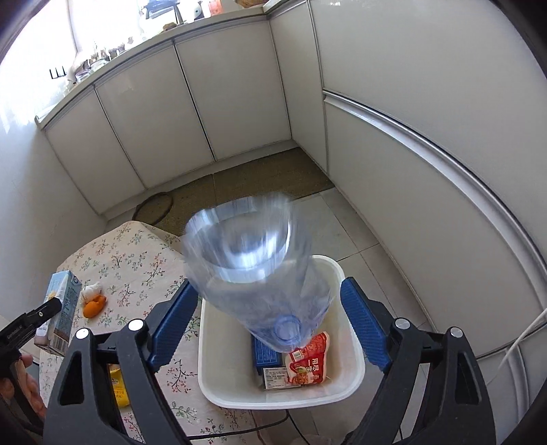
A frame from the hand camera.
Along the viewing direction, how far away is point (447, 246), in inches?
10.7 in

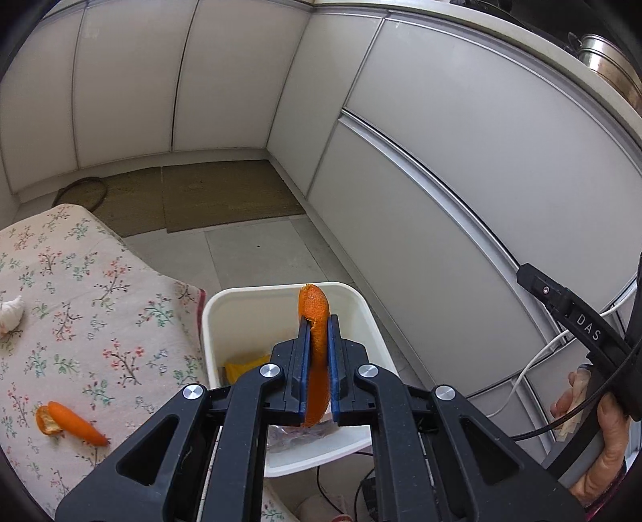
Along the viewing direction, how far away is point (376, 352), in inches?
12.5 in

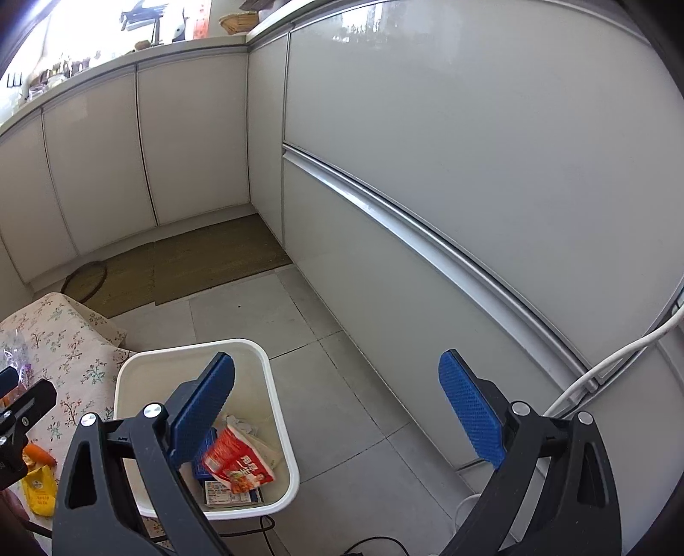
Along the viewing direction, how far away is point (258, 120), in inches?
27.2 in

